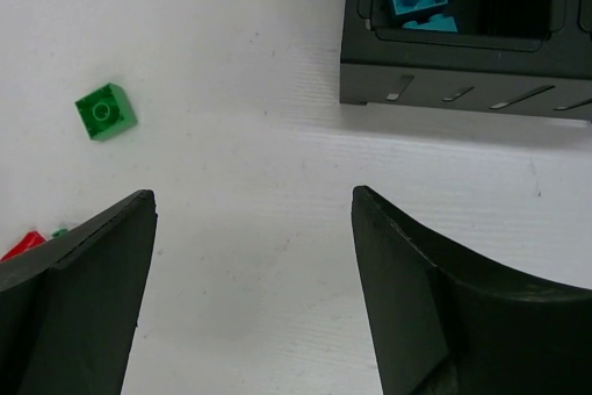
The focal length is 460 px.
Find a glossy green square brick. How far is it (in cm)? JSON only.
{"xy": [106, 110], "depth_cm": 34.3}
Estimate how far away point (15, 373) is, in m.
0.068
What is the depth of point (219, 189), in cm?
33.8
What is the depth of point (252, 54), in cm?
34.1
